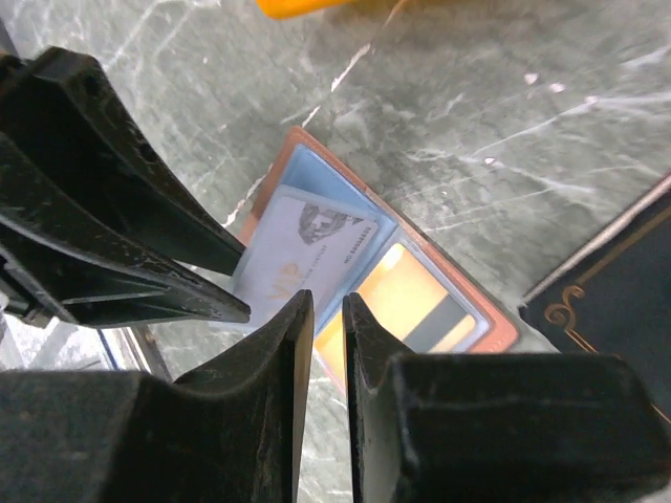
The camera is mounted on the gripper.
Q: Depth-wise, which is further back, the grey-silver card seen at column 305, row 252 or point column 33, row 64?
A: the grey-silver card seen at column 305, row 252
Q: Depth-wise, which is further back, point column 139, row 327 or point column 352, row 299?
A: point column 139, row 327
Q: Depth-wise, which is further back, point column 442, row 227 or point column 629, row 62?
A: point column 442, row 227
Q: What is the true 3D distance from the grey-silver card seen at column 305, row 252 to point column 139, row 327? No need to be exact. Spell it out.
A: twenty-nine centimetres
